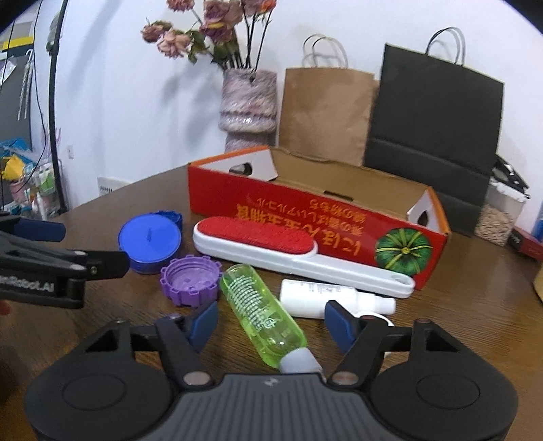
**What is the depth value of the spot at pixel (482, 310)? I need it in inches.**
8.3 inches

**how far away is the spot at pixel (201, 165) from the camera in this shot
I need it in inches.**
13.4 inches

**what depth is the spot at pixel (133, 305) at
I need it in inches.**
7.5 inches

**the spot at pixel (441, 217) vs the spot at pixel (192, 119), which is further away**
the spot at pixel (192, 119)

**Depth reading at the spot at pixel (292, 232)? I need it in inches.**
10.4 inches

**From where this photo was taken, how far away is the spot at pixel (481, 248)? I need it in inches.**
13.8 inches

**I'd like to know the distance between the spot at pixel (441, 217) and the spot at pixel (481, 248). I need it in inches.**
9.0 inches

